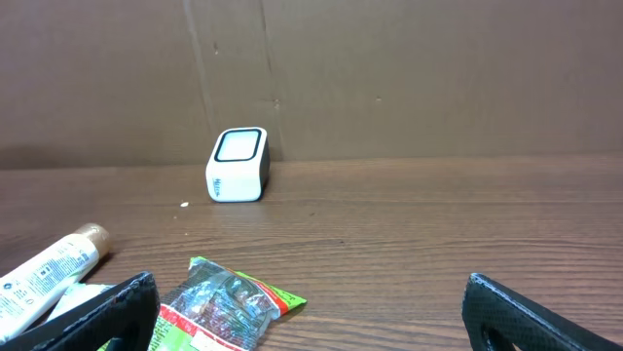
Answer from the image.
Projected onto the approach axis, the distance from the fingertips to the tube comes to 6.9 in.
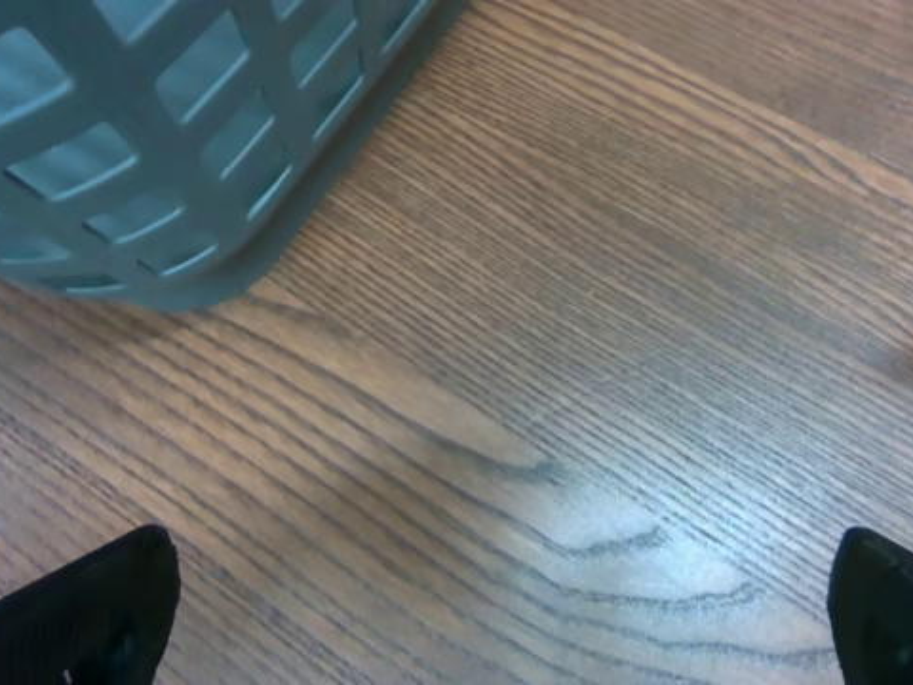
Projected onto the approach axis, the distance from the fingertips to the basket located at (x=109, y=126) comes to 2.2 in.
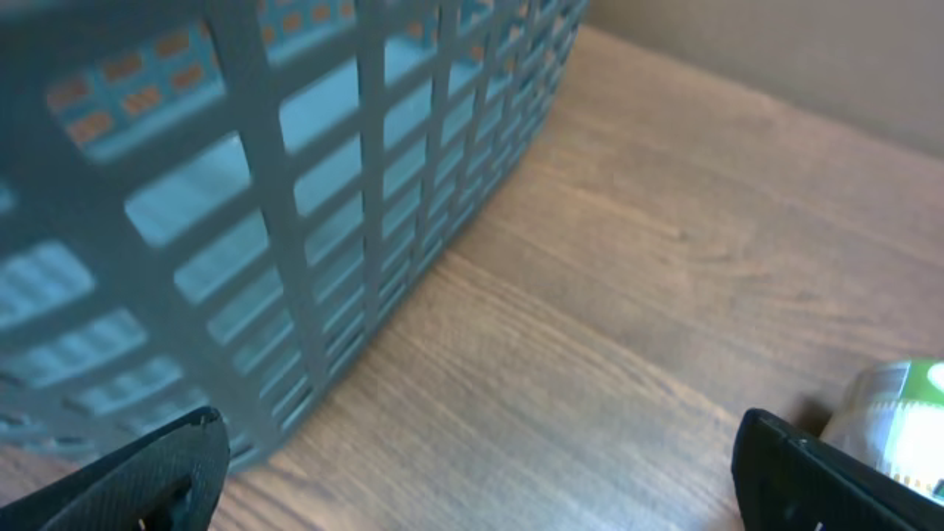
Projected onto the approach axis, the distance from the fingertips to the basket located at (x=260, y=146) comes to 1.3 in.
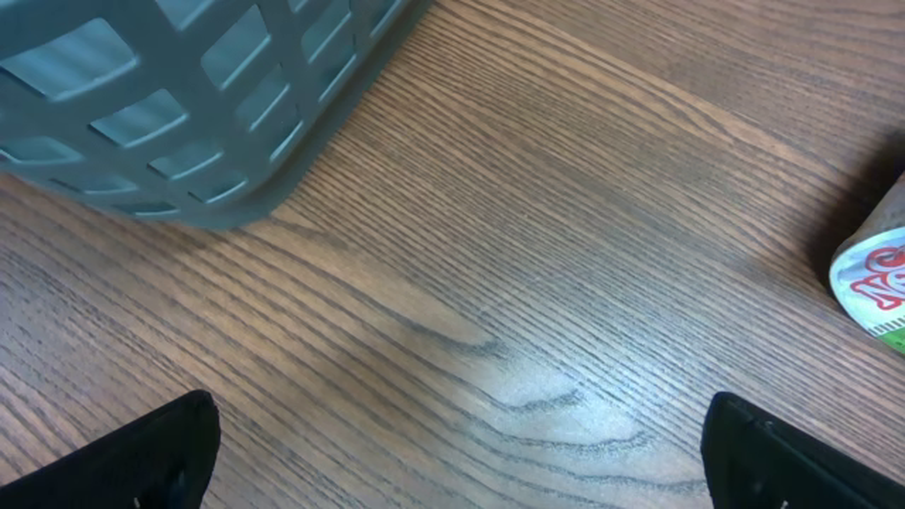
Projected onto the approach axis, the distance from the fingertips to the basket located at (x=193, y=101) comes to 2.1 in.
